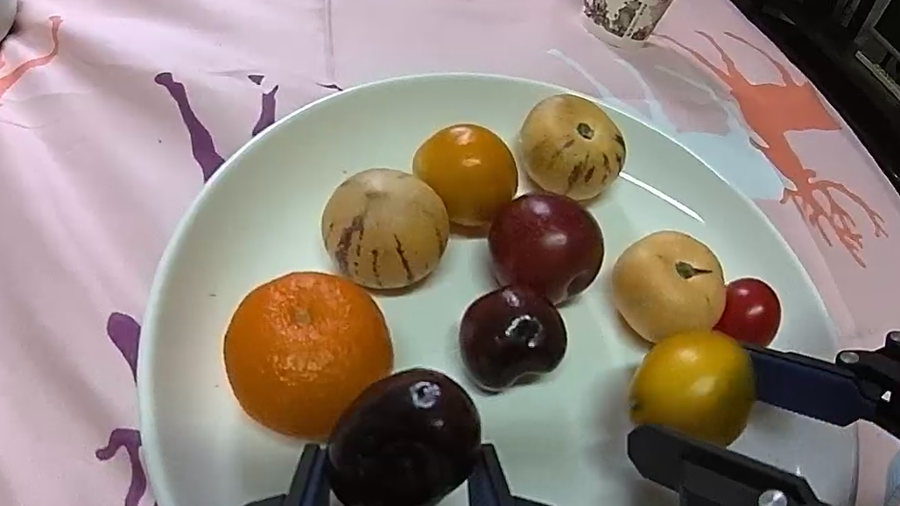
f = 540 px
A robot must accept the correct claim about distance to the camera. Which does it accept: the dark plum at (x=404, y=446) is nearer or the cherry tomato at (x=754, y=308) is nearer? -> the dark plum is nearer
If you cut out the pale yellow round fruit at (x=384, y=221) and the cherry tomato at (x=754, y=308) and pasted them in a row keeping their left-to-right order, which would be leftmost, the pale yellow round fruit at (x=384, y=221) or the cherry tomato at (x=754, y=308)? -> the pale yellow round fruit
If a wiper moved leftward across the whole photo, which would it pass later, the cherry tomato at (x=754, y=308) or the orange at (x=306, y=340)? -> the orange
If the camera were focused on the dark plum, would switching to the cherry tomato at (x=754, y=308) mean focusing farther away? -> yes
